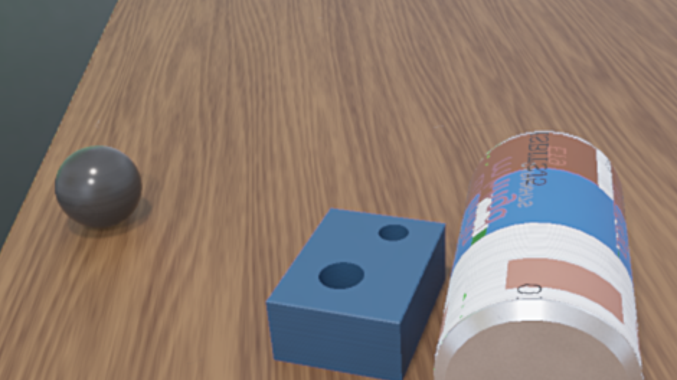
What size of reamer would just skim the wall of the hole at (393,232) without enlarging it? 1.3 centimeters
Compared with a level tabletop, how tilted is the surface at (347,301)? 0°
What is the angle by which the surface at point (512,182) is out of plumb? 67°
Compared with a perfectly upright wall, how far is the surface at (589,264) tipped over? 63°
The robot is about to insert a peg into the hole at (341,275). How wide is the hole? 1.8 centimeters
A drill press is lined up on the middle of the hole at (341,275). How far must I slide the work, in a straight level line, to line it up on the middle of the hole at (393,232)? 3.6 centimeters
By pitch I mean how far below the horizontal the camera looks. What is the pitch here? 30°
